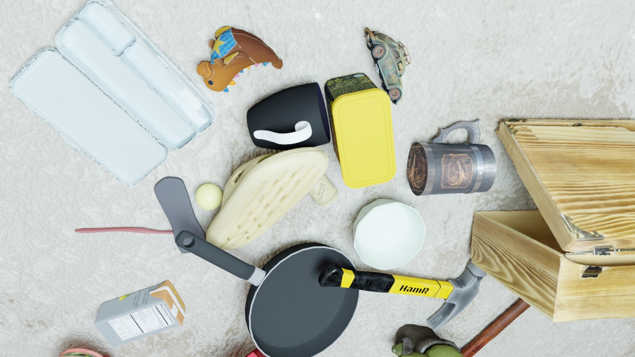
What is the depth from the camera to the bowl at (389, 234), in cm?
73.3
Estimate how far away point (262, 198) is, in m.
0.610
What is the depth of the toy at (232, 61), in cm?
59.8
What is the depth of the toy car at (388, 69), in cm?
61.3
